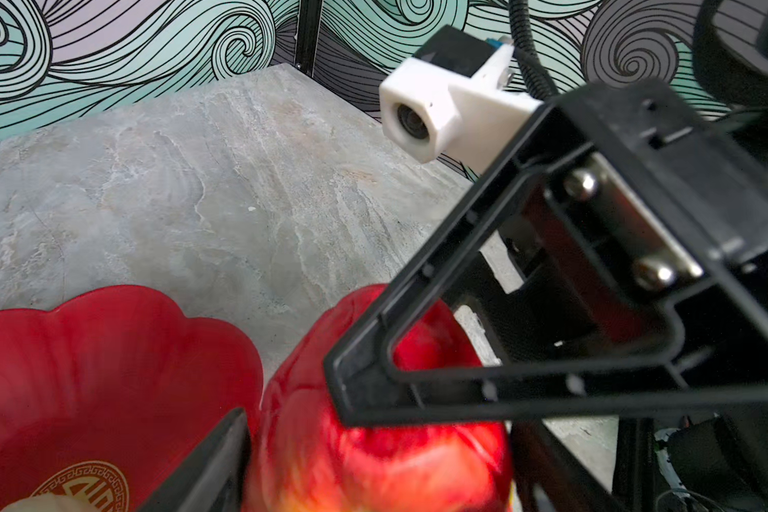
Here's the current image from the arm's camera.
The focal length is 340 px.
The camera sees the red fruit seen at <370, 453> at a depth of 7 cm.
